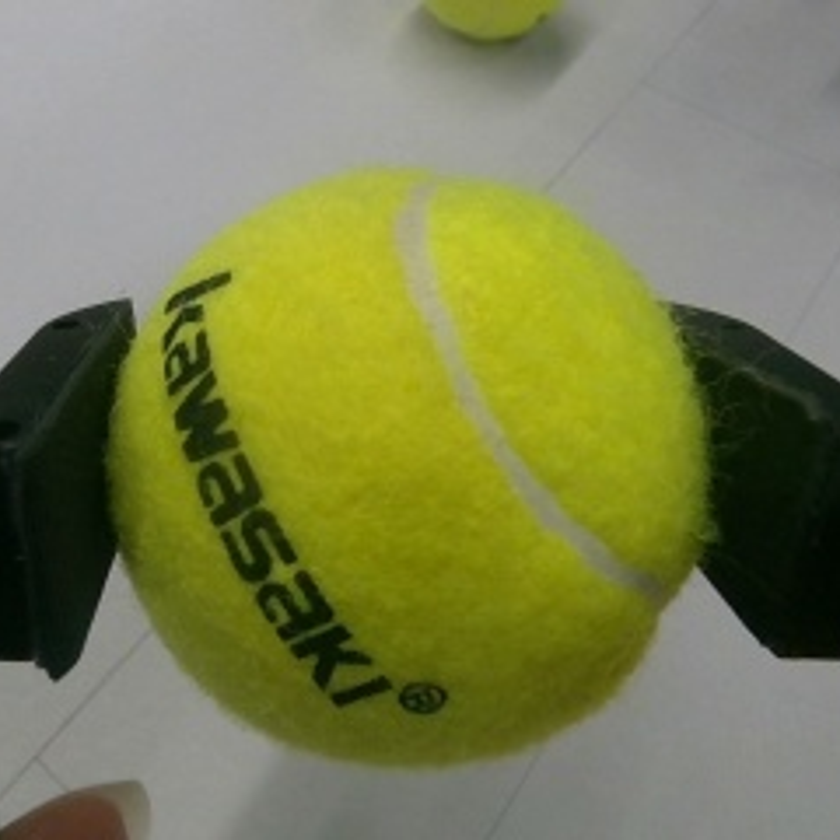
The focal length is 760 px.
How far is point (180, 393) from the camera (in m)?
0.08
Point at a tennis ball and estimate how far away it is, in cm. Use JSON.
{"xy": [407, 439], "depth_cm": 7.2}
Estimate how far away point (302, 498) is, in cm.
7.4
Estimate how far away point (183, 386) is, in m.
0.08
